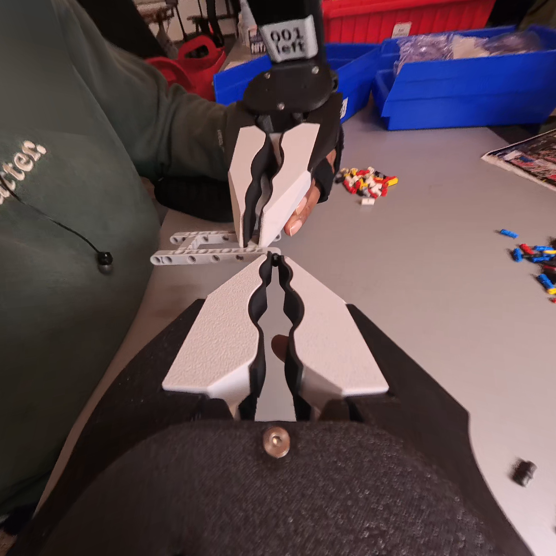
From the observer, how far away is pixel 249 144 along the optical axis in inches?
7.07

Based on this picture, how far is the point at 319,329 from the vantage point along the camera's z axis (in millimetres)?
82

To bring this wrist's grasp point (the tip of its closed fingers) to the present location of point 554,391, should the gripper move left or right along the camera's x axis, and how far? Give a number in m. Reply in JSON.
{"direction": "right", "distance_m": 0.206}

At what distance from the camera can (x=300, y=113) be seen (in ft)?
0.58

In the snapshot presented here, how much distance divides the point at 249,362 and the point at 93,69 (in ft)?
1.23

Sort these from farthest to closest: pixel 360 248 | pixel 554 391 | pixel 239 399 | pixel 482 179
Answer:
pixel 482 179, pixel 360 248, pixel 554 391, pixel 239 399

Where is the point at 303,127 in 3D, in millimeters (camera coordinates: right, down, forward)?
(19, -111, 173)

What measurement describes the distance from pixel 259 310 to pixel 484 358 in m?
0.20

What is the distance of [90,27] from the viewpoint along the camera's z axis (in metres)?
0.25

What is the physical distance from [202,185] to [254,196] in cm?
22.1

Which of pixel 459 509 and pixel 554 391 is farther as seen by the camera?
pixel 554 391

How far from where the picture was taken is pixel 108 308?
0.721ft

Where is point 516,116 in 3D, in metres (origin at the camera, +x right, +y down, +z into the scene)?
(0.419, -0.283, 0.410)

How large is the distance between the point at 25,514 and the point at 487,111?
30.96 inches

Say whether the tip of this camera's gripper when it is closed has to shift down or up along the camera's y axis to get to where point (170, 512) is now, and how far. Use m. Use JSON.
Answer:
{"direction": "down", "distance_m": 0.055}

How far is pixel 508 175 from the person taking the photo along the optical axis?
338mm

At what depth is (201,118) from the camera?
0.33 m

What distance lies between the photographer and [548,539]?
131mm

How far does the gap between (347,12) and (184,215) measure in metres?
0.64

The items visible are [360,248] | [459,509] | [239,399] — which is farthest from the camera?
[360,248]

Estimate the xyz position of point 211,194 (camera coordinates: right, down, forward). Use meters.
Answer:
(-0.097, -0.122, 0.341)

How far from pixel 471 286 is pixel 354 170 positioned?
237mm

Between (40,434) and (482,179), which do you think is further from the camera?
(482,179)

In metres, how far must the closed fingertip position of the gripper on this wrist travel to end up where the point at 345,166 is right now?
0.32

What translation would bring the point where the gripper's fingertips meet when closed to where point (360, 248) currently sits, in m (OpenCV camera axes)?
(0.098, -0.021, 0.124)

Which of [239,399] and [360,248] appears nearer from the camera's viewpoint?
[239,399]

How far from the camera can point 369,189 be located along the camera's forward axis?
1.096ft
